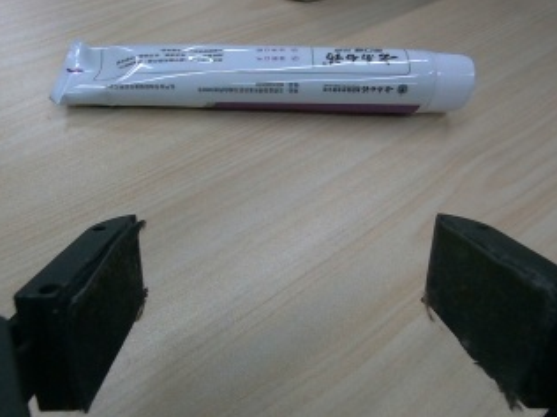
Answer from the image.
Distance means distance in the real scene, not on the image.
Tell me the distance between point (536,46) and point (332,136). Use a full sentence.
The distance of point (536,46) from point (332,136) is about 17.9 cm.
Does the photo show a toothpaste tube?
Yes.
Report the depth value at point (39,152). Use a full sentence.
The image puts point (39,152) at a depth of 15.9 cm.
